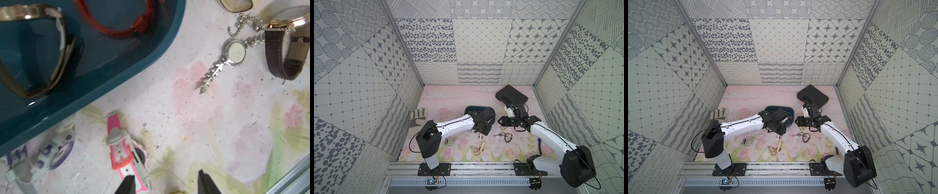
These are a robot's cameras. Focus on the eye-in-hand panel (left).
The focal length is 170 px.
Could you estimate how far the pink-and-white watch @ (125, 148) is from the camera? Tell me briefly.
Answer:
The range from the camera to the pink-and-white watch @ (125, 148) is 150 mm.
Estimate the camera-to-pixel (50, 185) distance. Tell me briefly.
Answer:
Looking through the camera, pixel (50, 185) is about 181 mm away.
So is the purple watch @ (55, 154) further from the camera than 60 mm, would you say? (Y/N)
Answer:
Y
